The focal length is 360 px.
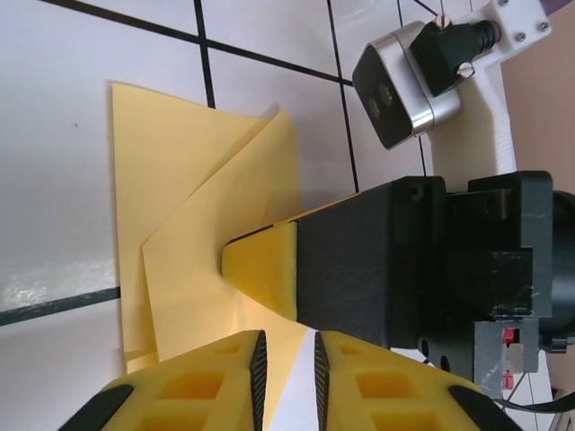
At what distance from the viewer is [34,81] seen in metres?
0.111

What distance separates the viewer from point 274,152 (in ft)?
0.587

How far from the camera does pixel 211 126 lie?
154 mm

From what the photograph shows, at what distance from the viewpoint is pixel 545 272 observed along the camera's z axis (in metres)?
0.096

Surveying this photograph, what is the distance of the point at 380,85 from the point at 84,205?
0.399 ft

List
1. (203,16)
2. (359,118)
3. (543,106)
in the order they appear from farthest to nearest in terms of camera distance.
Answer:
(543,106) → (359,118) → (203,16)

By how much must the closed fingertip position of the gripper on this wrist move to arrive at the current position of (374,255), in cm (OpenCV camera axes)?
(2.7, -2.2, 2.0)

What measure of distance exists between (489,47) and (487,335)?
10.2 cm

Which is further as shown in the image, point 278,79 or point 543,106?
point 543,106

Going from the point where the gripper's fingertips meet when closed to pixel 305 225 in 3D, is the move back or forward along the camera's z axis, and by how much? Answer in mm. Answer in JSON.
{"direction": "forward", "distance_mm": 30}

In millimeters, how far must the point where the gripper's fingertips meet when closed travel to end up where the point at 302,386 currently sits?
94

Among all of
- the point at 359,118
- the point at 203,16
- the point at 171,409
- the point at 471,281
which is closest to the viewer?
the point at 171,409

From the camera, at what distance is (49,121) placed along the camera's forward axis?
11.2 cm

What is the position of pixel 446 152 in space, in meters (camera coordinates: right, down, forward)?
(0.066, -0.027, 0.145)

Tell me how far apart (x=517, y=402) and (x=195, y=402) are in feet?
1.520

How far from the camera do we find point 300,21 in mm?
205

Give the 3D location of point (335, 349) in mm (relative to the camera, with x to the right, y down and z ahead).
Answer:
(11, 29, 78)

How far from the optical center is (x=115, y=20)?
0.428ft

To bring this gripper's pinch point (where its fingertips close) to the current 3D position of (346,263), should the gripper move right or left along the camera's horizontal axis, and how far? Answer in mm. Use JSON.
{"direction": "right", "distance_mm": 18}

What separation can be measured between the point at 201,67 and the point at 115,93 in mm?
42

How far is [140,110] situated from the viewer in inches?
5.24

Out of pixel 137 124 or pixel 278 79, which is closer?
pixel 137 124

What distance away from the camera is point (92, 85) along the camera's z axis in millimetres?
122

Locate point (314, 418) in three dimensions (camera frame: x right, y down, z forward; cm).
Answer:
(1.5, 10.1, 17.7)

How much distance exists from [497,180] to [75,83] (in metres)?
0.141

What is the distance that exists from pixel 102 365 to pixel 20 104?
0.281 feet

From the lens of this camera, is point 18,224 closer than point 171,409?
No
